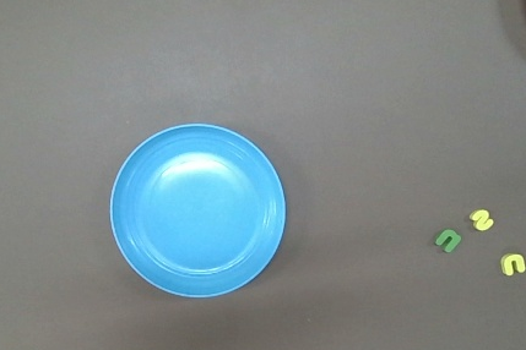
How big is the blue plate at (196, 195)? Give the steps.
Real size ~ 19.6 cm
Edge pixels: (136, 148), (259, 271)
Apparent size = sqrt((259 - 136)**2 + (271 - 148)**2) = 174 px
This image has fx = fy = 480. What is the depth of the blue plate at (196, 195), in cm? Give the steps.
Distance = focal length * real size / apparent size = 480 * 19.6 / 174 = 54.1 cm
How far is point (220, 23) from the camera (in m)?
0.527
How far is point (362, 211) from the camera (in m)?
0.556
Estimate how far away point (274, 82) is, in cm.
53.6
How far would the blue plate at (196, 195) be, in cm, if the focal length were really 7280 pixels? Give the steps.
Distance = focal length * real size / apparent size = 7280 * 19.6 / 174 = 820.0 cm
